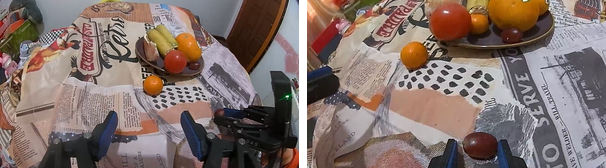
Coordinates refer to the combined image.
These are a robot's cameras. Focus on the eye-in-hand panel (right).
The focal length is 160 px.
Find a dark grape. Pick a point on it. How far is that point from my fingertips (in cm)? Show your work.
Where the fingertips would meet: pixel (477, 150), depth ≈ 12.9 cm
Dark grape: pixel (480, 145), depth ≈ 11.5 cm
Forward = object depth - fingertip depth = 11.5 - 12.9 = -1.4 cm
Right of the fingertips ≈ 0.2 cm
Down from the fingertips ≈ -0.8 cm
Distance = √(forward² + right² + down²) = √((-1.4)² + 0.2² + (-0.8)²) = 1.6 cm
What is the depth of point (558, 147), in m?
0.12
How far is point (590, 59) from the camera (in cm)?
16.3
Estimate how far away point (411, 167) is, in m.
0.12
